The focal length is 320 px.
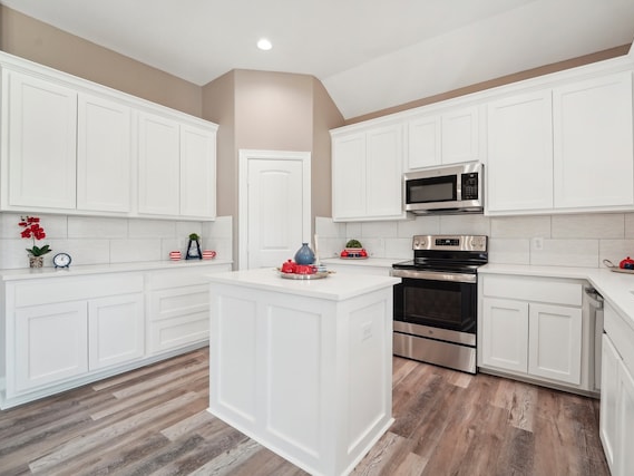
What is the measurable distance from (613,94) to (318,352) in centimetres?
276

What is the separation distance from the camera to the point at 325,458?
5.00 feet

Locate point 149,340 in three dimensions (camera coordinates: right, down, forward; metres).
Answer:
(-1.48, 0.91, 2.90)

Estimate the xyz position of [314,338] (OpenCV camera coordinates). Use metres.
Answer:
(-0.01, 0.49, 1.55)

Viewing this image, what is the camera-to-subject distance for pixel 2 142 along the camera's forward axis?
2.34m

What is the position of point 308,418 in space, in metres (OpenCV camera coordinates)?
(-0.04, 0.89, 1.59)

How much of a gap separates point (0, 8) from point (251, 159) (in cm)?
221

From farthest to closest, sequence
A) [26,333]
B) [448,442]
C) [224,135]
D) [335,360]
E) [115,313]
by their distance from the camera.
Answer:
[224,135] → [115,313] → [26,333] → [448,442] → [335,360]

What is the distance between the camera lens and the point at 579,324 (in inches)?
87.0

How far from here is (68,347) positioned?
2.44 metres

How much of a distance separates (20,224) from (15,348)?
964mm

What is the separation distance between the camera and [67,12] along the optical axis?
271 centimetres

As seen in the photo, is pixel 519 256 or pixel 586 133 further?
pixel 519 256

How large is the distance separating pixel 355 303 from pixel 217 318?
93 cm

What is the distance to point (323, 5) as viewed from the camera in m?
2.61

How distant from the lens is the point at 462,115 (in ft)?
9.57

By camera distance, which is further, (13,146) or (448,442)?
(13,146)

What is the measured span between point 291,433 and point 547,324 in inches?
78.5

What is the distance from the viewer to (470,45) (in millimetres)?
2900

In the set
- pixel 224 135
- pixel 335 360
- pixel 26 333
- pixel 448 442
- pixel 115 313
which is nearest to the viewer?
pixel 335 360

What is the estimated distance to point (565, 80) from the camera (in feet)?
7.96

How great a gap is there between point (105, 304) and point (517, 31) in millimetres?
4089
